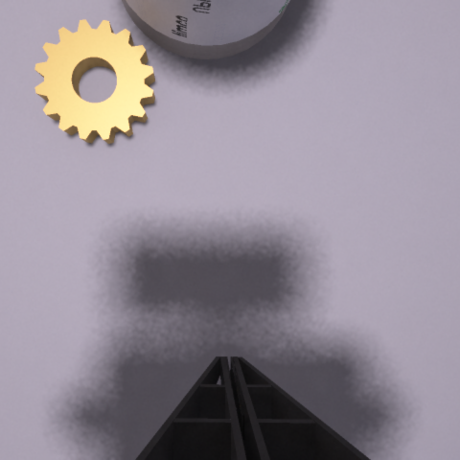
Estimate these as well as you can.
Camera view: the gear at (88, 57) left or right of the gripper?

left

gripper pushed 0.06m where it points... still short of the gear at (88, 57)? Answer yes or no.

no

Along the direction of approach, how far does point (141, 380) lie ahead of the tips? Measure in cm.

3.6cm

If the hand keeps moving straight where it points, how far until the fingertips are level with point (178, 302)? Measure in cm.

3.6cm

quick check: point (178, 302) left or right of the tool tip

left

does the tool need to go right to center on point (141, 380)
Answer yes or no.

no

